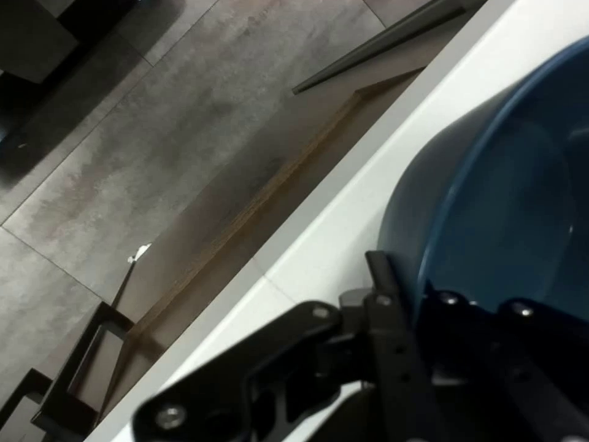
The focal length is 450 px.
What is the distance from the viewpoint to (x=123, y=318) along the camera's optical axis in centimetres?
49.9

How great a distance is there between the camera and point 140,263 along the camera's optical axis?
857mm

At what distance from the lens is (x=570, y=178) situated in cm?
21.4

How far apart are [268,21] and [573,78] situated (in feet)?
3.117

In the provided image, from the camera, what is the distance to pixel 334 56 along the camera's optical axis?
1.060 metres

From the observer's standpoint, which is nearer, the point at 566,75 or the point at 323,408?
the point at 323,408

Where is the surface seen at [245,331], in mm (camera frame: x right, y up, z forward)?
(-23, -52, 213)

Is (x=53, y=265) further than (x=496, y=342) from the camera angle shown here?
Yes

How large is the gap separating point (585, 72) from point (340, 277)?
0.133 metres

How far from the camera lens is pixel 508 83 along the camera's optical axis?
232mm

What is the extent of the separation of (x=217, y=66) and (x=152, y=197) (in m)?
0.329

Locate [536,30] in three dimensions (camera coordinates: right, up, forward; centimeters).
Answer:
(12.7, 10.0, 23.2)

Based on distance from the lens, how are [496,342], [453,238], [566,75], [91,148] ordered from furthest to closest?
1. [91,148]
2. [453,238]
3. [566,75]
4. [496,342]

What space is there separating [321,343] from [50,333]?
1.105 m

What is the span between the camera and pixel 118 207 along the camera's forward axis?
102.5cm

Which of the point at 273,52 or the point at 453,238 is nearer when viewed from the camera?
the point at 453,238

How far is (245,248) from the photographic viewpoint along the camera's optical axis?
0.413 meters

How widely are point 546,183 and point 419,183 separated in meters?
0.099

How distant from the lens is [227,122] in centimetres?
103.9

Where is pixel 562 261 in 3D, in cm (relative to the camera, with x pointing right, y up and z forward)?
(13.7, -2.1, 22.5)

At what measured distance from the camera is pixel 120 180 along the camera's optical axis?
101.5 centimetres

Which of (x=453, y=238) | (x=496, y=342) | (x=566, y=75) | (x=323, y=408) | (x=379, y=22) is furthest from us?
(x=379, y=22)

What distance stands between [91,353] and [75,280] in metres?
0.664
